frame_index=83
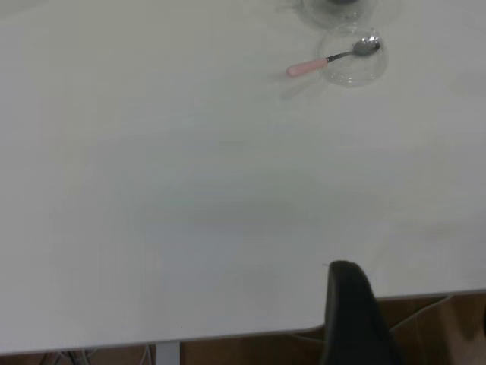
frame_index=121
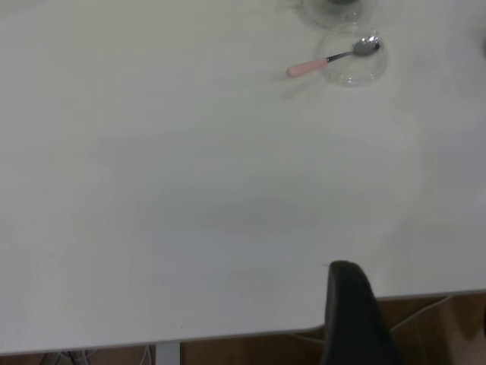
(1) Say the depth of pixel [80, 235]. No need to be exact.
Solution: 482 millimetres.
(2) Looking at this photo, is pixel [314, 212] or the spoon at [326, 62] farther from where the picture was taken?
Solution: The spoon at [326, 62].
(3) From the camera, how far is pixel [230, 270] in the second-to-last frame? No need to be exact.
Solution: 463 millimetres.
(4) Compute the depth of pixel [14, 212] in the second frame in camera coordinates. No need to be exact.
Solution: 495 millimetres.
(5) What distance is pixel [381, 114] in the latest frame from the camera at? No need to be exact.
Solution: 543 millimetres.
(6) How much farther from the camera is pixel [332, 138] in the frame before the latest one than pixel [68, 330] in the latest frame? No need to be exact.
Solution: 90 millimetres.
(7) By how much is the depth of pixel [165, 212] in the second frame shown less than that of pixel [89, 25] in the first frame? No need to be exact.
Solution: 118 millimetres.
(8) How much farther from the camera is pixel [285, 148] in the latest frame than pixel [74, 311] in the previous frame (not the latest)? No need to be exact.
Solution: 77 millimetres.
